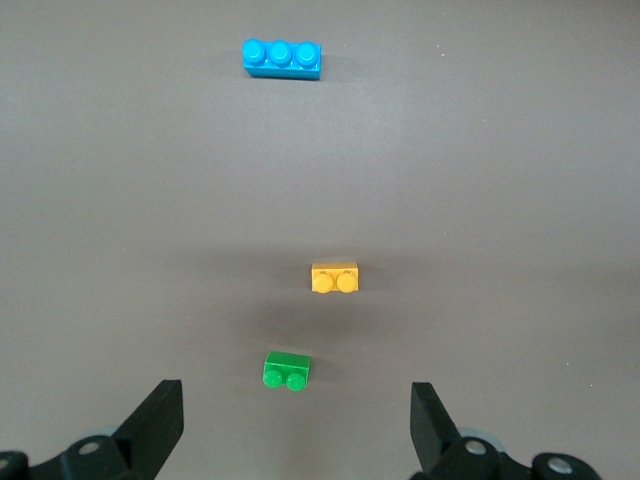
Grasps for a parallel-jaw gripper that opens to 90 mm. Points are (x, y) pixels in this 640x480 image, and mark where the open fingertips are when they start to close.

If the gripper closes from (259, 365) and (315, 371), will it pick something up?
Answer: Yes

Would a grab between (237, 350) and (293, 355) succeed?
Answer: No

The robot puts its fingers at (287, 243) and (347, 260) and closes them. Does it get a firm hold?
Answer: No

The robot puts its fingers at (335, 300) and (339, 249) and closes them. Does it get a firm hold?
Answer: Yes

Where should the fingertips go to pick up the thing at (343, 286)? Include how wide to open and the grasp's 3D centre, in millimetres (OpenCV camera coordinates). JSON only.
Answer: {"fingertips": [[334, 257], [335, 292]], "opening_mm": 51, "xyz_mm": [17, 43, 542]}

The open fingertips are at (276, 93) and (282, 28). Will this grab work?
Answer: Yes

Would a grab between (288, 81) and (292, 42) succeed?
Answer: Yes

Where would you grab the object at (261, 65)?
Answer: [[272, 27], [295, 94]]

